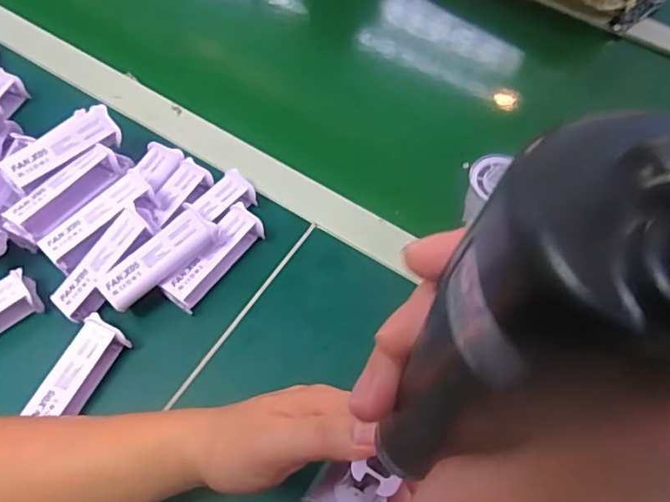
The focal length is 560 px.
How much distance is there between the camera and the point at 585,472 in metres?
0.12

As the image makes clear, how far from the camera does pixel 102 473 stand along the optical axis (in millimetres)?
329

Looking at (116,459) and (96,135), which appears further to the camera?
(96,135)

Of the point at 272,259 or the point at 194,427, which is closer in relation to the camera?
the point at 194,427

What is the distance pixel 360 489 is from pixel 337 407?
90mm

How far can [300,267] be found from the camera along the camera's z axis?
498 mm

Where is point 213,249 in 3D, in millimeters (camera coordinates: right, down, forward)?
(-104, -1, 476)

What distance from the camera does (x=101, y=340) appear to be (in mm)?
432

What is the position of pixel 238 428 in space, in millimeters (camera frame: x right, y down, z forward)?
(-54, 99, 311)

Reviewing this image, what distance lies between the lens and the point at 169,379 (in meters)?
0.45

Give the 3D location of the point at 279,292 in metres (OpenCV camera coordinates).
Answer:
(-0.049, 0.036, 0.488)

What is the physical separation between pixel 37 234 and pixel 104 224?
2.19 inches

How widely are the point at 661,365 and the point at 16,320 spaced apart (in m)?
0.48

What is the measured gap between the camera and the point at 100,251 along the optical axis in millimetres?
454

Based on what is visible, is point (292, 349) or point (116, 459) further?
point (292, 349)

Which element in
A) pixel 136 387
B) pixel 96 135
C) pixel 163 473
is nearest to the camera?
pixel 163 473

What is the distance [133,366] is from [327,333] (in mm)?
159

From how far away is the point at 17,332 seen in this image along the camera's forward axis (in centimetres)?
46.0

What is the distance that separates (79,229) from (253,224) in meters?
0.14

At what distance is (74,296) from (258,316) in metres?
0.15

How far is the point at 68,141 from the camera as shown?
1.562 feet

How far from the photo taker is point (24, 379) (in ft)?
1.48

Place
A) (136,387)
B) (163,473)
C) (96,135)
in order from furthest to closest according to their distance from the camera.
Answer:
(96,135), (136,387), (163,473)
